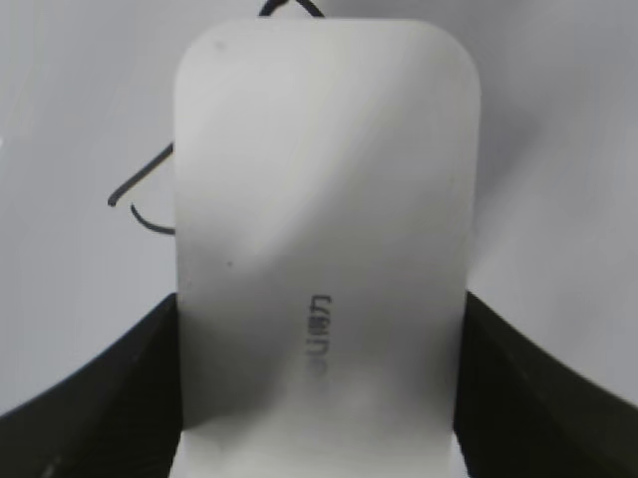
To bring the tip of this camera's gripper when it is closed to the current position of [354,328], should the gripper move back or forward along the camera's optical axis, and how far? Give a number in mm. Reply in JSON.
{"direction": "back", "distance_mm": 21}

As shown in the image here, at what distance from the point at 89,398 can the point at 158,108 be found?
6.12 inches

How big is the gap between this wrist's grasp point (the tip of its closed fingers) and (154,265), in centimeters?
11.5

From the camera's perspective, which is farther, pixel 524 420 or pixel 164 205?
pixel 164 205

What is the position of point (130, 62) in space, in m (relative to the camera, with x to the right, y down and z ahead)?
(-0.080, -0.066, 0.205)

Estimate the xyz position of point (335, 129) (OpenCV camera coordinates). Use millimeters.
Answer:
(3, -18, 96)

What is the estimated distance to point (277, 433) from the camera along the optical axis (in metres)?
0.10

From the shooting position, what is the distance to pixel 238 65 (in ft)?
0.31

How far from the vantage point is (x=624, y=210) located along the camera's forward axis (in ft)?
0.65

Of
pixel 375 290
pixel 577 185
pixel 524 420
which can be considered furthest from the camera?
pixel 577 185

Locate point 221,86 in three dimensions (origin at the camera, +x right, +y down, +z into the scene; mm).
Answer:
(-19, -26, 96)

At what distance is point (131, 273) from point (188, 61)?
14.1cm

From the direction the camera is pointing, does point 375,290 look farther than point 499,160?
No

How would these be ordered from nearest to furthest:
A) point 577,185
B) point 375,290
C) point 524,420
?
point 524,420 < point 375,290 < point 577,185

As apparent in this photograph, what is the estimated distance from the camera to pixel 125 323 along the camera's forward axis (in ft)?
0.71

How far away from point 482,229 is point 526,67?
6.6 centimetres

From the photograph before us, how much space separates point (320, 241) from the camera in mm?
98

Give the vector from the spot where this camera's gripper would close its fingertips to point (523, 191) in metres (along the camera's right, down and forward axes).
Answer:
(0.083, -0.037, 0.078)

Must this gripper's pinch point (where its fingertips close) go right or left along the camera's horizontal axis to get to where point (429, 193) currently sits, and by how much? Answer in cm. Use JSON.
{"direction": "right", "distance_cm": 2.3}

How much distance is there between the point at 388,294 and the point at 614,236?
0.472 feet

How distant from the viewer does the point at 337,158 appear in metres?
0.10

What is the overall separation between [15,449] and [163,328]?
0.121 feet

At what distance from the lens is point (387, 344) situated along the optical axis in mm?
101

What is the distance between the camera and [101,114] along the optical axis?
0.684 ft

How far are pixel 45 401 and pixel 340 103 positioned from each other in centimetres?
7.1

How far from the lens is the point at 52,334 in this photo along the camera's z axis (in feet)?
0.72
